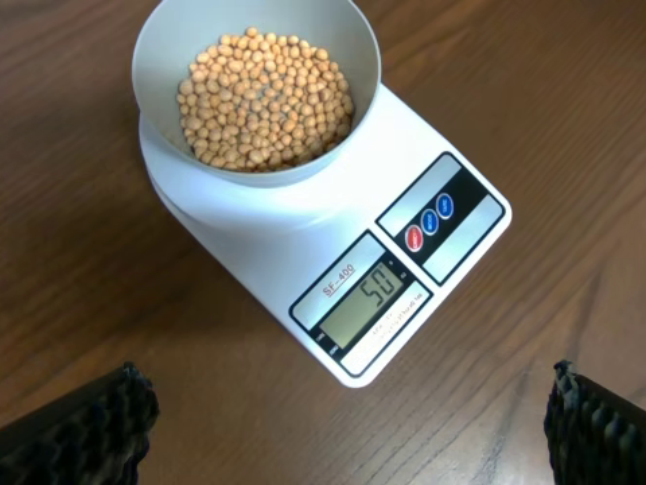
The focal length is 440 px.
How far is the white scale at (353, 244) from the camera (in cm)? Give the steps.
True size ≈ 15.1 cm
Opposite edges: (232, 274), (402, 103)
Size in pixels = √((402 - 232)² + (274 - 103)²) = 241 px
Depth = focal length × true size / size in pixels = 440 × 15.1 / 241 = 27.6 cm
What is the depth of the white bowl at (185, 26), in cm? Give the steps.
True size ≈ 11.5 cm
Opposite edges: (135, 93), (374, 93)
Size in pixels = 374 - 135 = 239 px
Depth = focal length × true size / size in pixels = 440 × 11.5 / 239 = 21.2 cm
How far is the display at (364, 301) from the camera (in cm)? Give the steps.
True size ≈ 5.1 cm
Opposite edges: (330, 336), (393, 273)
Size in pixels = √((393 - 330)² + (336 - 273)²) = 89 px
Depth = focal length × true size / size in pixels = 440 × 5.1 / 89 = 25.2 cm
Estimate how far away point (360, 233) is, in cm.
25.9
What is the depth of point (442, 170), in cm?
27.6
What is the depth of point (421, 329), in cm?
26.9
